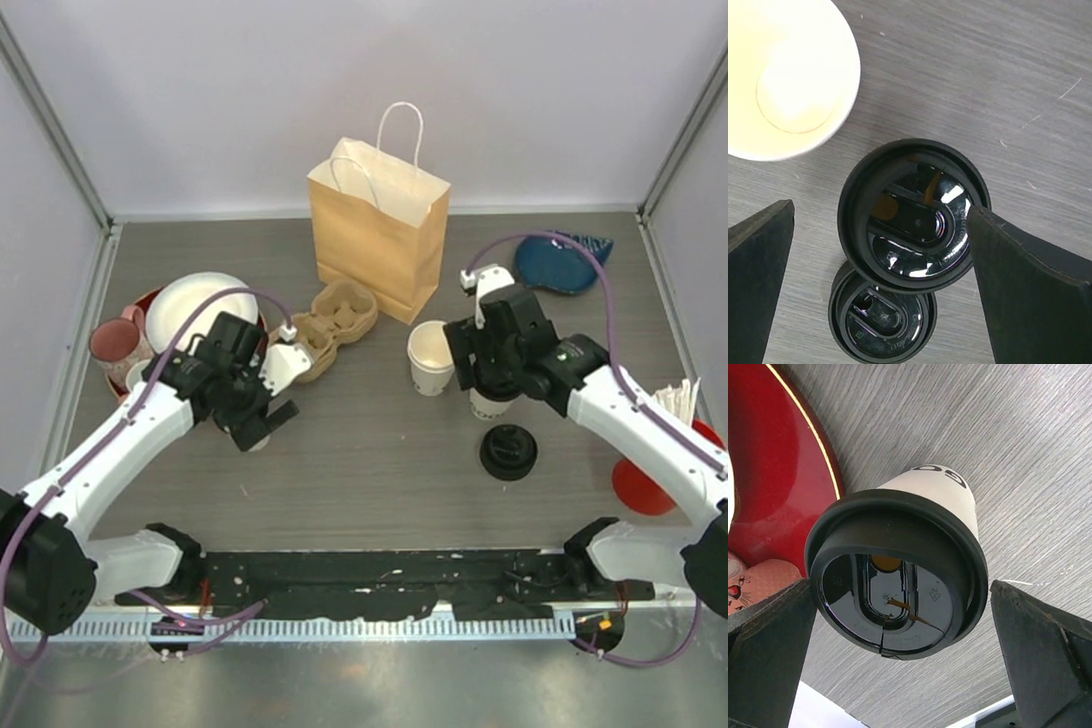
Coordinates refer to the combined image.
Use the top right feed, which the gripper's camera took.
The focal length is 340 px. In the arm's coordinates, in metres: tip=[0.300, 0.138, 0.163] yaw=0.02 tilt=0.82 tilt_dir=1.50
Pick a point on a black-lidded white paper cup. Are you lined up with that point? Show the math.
Black-lidded white paper cup: pixel (911, 215)
Spot straight below the gripper: (874, 203)
Error right in the picture: about 0.021 m
Error up in the picture: about -0.007 m
Picture right, in the arm's axes = (cos(yaw), sin(yaw)) = (cos(0.02), sin(0.02)) = (1.000, 0.020)
Picture up, in the arm's axes = (-sin(yaw), cos(yaw)) = (-0.020, 1.000)
Move = error right * picture right + error up * picture up = 0.021 * (1.000, 0.020) + (-0.007) * (-0.020, 1.000) = (0.021, -0.007) m
New position = tip + move = (0.300, 0.138) + (0.021, -0.007) = (0.321, 0.131) m
Distance to move = sqrt(0.021^2 + (-0.007)^2) = 0.022 m
Lined up (within 0.02 m)? 0.022 >= 0.02, so no
